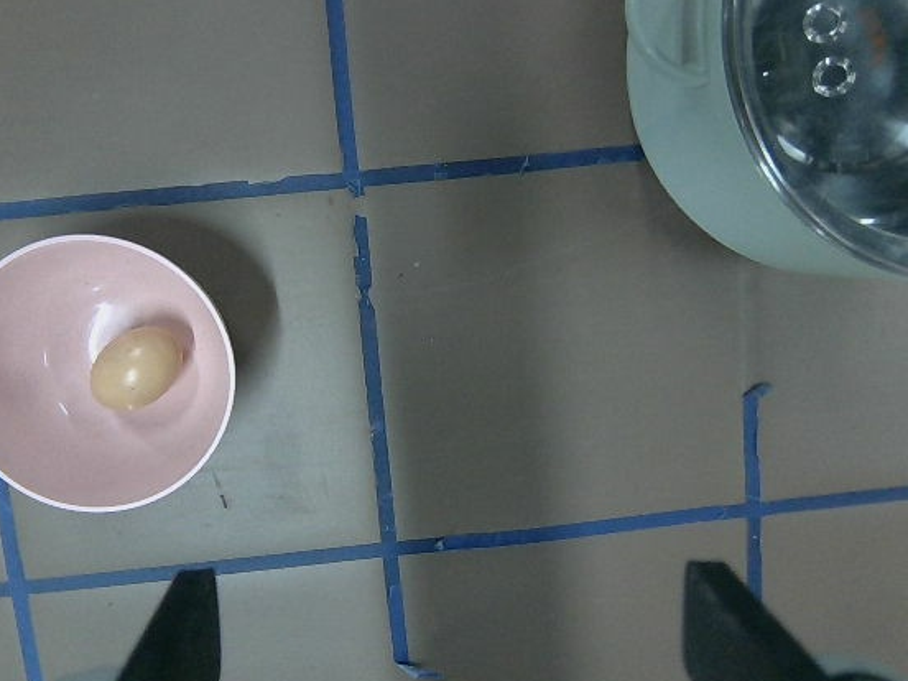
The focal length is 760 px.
Is the egg seen at (135, 369) closest to the right or left edge of the photo? -> left
Of two statements, 'the egg seen at (135, 369) is left of the centre' and 'the egg seen at (135, 369) is right of the centre', which is false, the first or the second? -> the second
